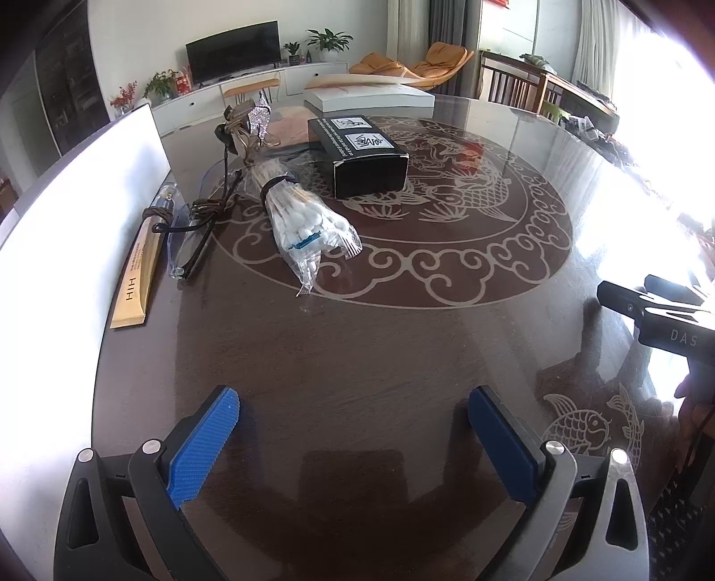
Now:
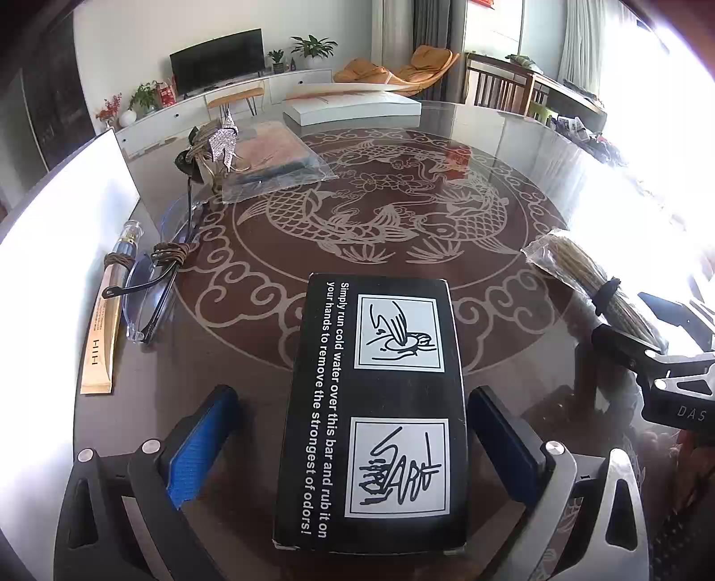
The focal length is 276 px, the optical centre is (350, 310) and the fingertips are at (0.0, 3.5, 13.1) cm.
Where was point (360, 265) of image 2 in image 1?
[380, 220]
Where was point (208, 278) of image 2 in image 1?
[244, 227]
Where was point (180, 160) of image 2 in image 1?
[219, 131]
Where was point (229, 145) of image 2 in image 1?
[263, 122]
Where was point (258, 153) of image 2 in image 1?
[286, 131]
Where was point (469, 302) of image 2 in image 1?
[473, 253]
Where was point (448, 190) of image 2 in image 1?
[457, 169]
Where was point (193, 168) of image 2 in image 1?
[230, 140]
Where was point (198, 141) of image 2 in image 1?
[233, 117]
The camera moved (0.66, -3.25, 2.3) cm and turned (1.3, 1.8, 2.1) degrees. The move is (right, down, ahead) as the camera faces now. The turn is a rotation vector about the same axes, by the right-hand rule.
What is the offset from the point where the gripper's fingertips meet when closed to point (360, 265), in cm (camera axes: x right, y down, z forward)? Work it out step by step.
Match in image 1: (380, 220)
Lens distortion: too large to triangulate
Depth ≈ 16.4 cm
Right of the camera = (x − centre x) × depth ÷ focal length = (360 − 350) × 16.4 ÷ 276 = 0.6 cm
Down from the camera = (y − centre y) × depth ÷ focal length = (265 − 310) × 16.4 ÷ 276 = -2.7 cm
From the fingertips = (right, down, depth) − fingertips = (0.6, -2.7, 16.4) − (0.0, 3.5, 13.1) = (0.6, -6.2, 3.3) cm
If I closed now, would that point be between the fingertips? no
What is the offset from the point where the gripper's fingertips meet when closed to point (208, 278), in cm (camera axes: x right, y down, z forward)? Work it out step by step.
Match in image 1: (244, 227)
Lens distortion: too large to triangulate
Depth ≈ 16.1 cm
Right of the camera ≈ -9.2 cm
Down from the camera ≈ -2.1 cm
From the fingertips = (right, down, depth) − fingertips = (-9.2, -2.1, 16.1) − (0.0, 3.5, 13.1) = (-9.2, -5.6, 3.0) cm
If I closed now, would that point be between the fingertips? no
